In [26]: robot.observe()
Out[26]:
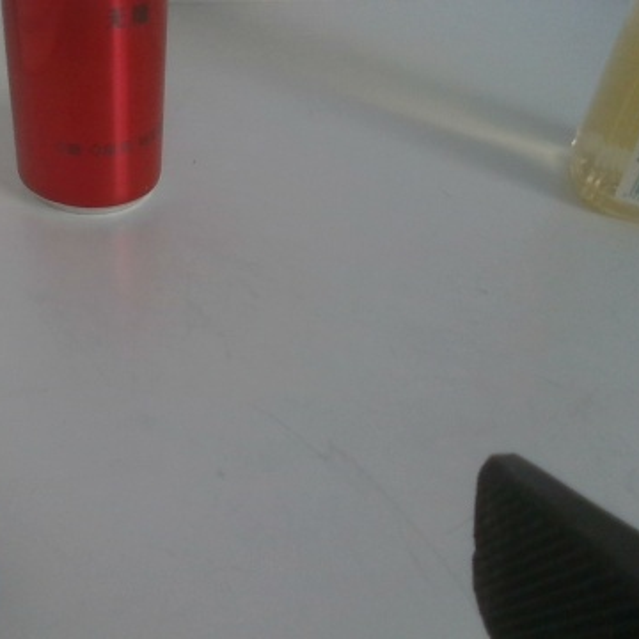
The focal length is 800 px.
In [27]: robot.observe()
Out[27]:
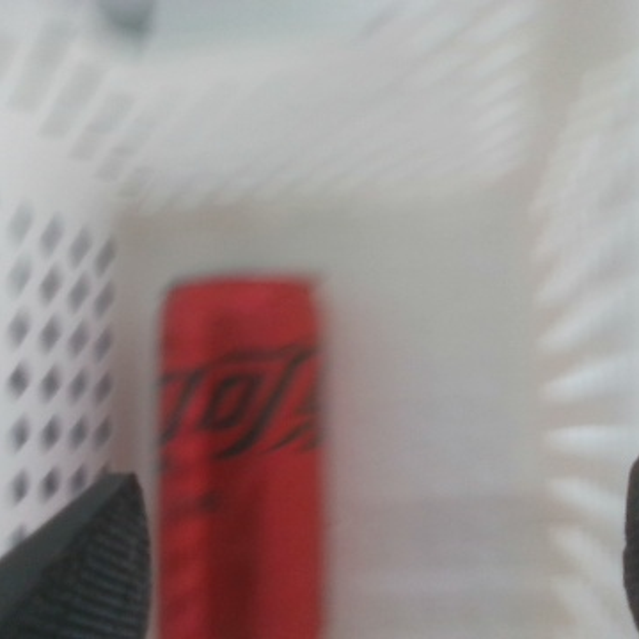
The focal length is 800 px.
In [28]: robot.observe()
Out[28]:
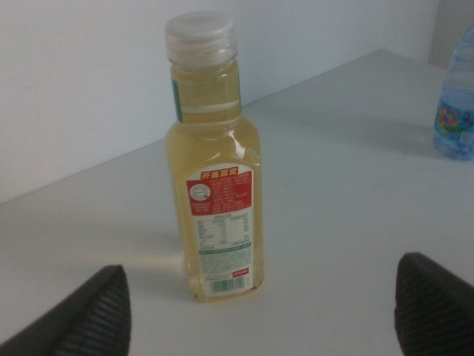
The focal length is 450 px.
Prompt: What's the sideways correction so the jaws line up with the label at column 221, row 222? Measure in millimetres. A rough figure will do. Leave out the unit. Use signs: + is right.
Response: -23

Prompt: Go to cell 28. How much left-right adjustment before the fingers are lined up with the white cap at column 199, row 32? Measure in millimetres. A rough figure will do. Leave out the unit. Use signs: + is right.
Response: -30

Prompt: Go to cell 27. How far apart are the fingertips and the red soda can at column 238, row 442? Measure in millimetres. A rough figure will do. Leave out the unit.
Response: 124

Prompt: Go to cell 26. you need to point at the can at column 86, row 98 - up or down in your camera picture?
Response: up

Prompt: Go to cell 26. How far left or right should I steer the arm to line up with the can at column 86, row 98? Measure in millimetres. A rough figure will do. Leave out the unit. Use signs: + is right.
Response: -47

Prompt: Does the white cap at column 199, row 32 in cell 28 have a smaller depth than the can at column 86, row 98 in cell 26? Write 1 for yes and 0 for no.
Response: 1

